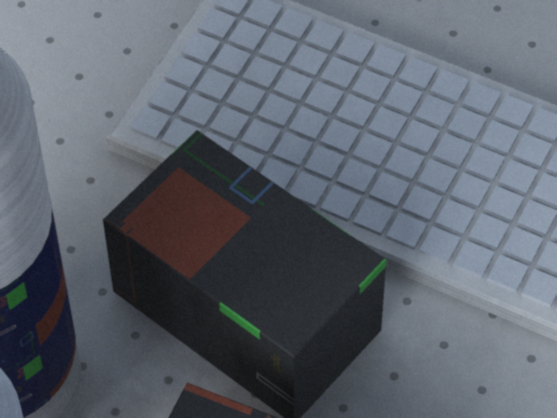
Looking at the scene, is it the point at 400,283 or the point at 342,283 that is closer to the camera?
the point at 342,283

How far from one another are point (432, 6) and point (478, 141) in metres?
0.107

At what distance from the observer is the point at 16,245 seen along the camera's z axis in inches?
33.20

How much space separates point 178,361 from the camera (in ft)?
3.330

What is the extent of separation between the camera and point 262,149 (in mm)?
1066

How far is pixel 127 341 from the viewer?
40.22 inches

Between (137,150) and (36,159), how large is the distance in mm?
242

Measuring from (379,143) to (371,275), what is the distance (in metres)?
0.126

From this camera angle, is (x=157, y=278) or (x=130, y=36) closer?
(x=157, y=278)

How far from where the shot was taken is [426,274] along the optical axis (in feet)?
3.373

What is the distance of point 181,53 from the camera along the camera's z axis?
1.104 metres

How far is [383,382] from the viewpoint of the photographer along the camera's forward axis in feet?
3.306

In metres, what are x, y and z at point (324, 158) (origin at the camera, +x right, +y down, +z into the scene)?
(0.024, -0.027, 1.063)

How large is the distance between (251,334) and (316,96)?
0.183m

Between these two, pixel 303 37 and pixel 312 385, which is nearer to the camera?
pixel 312 385

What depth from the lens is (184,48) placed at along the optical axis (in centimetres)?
110.4

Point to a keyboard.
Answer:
[370, 145]

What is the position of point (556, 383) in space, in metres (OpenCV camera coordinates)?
(0.139, 0.088, 1.007)
